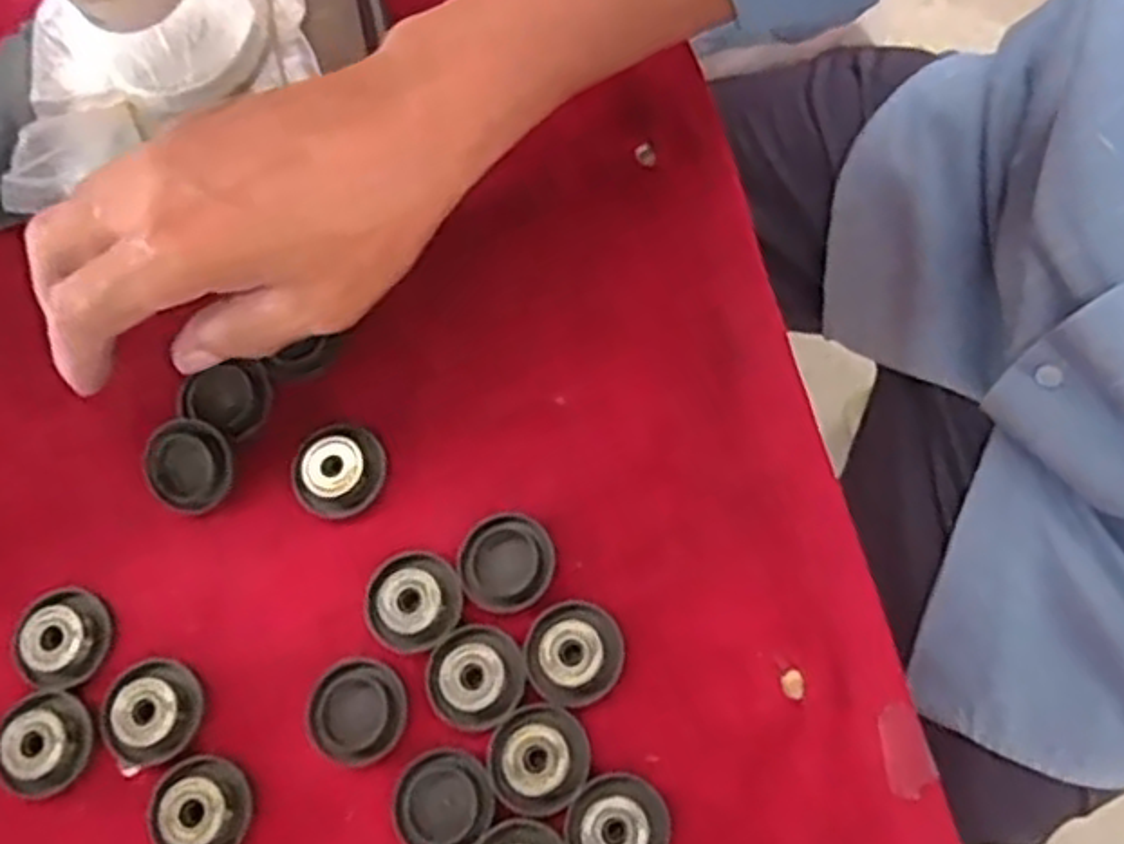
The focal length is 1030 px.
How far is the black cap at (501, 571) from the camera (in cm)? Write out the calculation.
Edges: (507, 514), (507, 615)
Physical size ~ 3.5 cm
Size in pixels = 615 - 514 = 101 px
Depth = focal length * physical size / size in pixels = 1030 * 3.5 / 101 = 35.7 cm
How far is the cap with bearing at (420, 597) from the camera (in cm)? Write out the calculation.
Edges: (414, 552), (414, 654)
Physical size ~ 3.5 cm
Size in pixels = 654 - 552 = 102 px
Depth = focal length * physical size / size in pixels = 1030 * 3.5 / 102 = 35.3 cm
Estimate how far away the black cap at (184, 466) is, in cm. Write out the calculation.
Edges: (190, 419), (190, 514)
Physical size ~ 3.4 cm
Size in pixels = 514 - 419 = 95 px
Depth = focal length * physical size / size in pixels = 1030 * 3.4 / 95 = 36.9 cm
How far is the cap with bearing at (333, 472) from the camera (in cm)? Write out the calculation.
Edges: (292, 471), (387, 471)
Physical size ~ 3.4 cm
Size in pixels = 387 - 292 = 95 px
Depth = focal length * physical size / size in pixels = 1030 * 3.4 / 95 = 36.9 cm
